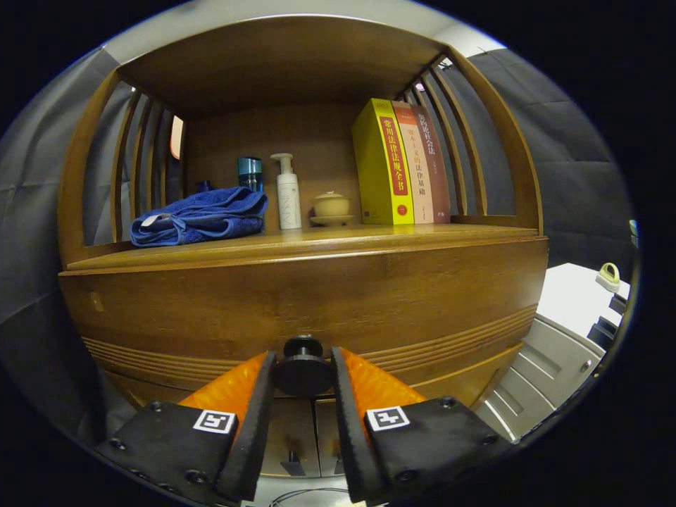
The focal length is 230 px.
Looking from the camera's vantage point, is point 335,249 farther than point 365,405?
Yes

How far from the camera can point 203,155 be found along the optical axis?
0.462 metres

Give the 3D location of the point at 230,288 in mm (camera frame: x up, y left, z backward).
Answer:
(-26, 70, -137)

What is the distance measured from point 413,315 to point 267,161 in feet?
1.592

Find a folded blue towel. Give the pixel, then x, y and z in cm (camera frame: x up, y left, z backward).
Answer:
[201,217], at (4.9, 15.2, -22.5)

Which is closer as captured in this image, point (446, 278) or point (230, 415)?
point (230, 415)

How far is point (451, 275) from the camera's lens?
16.3 centimetres

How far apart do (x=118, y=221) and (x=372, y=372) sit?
387mm

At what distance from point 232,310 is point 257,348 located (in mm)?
37

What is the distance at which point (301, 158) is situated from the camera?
493 millimetres

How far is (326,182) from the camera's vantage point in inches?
19.80

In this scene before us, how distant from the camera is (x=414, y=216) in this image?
0.363m

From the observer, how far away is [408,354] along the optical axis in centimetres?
16.6

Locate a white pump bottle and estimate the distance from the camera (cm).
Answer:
(288, 191), 44.6 cm

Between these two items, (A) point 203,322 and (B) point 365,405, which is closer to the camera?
(B) point 365,405

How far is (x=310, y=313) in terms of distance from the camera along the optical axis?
14.9 cm

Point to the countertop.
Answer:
(310, 243)

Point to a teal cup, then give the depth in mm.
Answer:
(250, 173), 414 mm

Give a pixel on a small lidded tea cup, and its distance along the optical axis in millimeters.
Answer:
(331, 205), 421 millimeters

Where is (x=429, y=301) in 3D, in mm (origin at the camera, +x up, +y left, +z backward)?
(-40, -71, -162)

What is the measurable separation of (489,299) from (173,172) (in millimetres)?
644

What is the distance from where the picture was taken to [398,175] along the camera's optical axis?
352 millimetres
